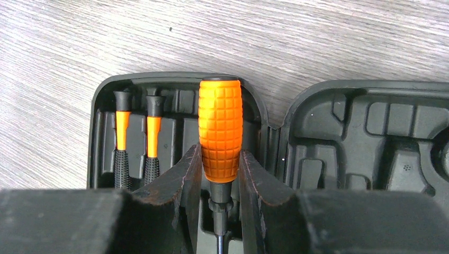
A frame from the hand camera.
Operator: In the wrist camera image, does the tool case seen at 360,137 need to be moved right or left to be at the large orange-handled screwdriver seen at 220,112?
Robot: left
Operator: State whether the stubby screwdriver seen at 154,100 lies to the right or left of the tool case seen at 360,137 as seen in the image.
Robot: left
